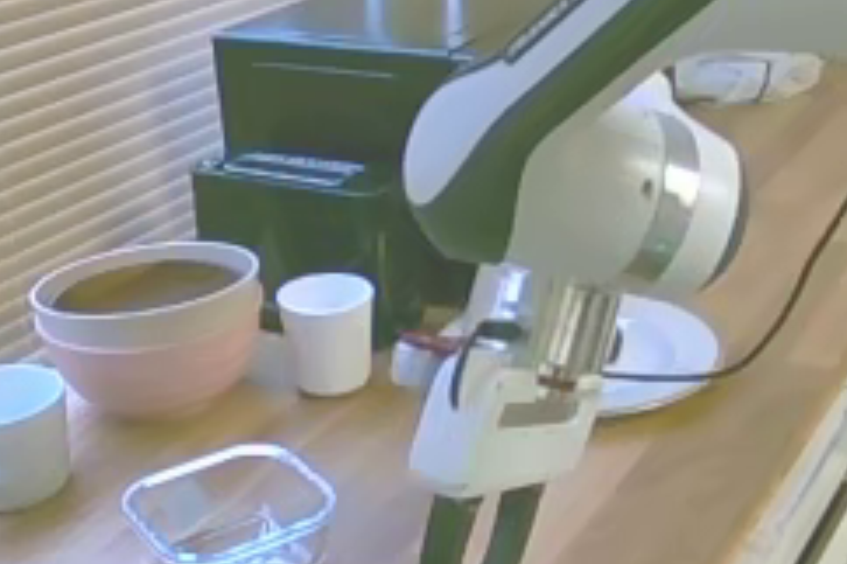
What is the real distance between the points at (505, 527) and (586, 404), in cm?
9.5
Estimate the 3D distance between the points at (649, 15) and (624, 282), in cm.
18.0
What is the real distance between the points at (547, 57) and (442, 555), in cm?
30.4
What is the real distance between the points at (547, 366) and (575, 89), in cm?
23.1
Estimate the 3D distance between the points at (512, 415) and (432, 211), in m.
0.157
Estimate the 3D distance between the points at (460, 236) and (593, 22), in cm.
12.9
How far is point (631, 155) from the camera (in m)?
0.680
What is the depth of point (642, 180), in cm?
68.1
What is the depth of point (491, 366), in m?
0.746
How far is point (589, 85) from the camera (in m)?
0.599
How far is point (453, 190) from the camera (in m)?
0.665
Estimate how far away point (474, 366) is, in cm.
74.7
